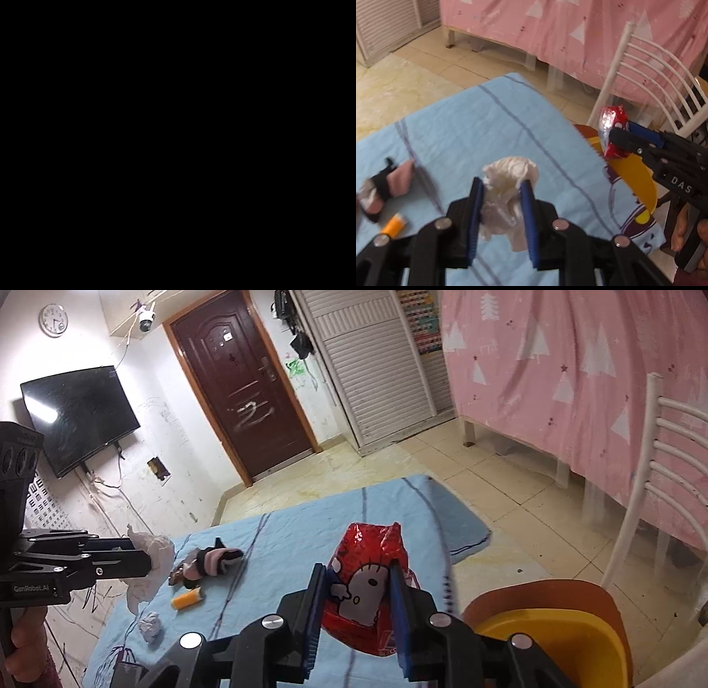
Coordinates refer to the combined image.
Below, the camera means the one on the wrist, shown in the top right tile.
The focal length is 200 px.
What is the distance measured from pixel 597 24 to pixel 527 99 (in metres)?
1.041

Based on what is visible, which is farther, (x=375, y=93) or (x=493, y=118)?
(x=375, y=93)

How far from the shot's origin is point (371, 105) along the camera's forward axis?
3.950 feet

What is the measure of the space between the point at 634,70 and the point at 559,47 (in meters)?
0.788

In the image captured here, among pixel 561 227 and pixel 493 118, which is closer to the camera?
pixel 561 227

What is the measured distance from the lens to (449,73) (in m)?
1.491

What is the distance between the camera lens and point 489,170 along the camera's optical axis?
4.76 inches

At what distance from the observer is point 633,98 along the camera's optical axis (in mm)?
1176

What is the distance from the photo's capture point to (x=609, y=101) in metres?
1.291

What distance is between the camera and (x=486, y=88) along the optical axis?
35.3cm

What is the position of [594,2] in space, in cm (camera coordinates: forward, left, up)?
(97.0, -40.4, 82.0)

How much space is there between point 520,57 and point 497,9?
42.9 centimetres

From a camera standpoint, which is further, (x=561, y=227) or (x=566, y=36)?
(x=566, y=36)

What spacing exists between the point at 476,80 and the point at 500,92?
1239mm

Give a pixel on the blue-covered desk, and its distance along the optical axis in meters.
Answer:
(448, 134), 0.289 meters

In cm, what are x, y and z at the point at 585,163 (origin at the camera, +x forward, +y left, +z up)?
(29.7, -8.0, -3.0)

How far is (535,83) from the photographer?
4.994 feet

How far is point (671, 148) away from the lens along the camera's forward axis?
0.201 m
